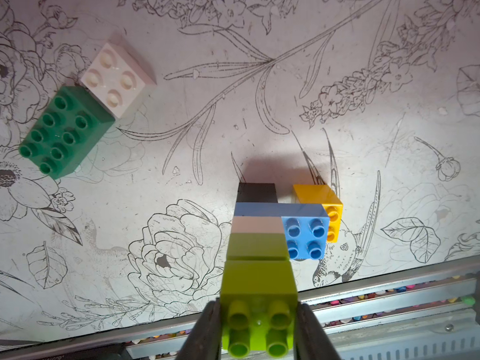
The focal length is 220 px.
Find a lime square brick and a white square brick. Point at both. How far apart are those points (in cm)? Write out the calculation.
Lime square brick: at (248, 245), depth ~ 11.2 cm
White square brick: at (115, 80), depth ~ 14.9 cm
Difference across the image ~ 13.4 cm
Depth difference = 14.9 - 11.2 = 3.7 cm
Straight-line distance = sqrt(difference across the image**2 + depth difference**2) = sqrt(13.4**2 + 3.7**2) = 13.9 cm
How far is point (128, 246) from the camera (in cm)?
21.9
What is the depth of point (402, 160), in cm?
19.0
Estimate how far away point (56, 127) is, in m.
0.16
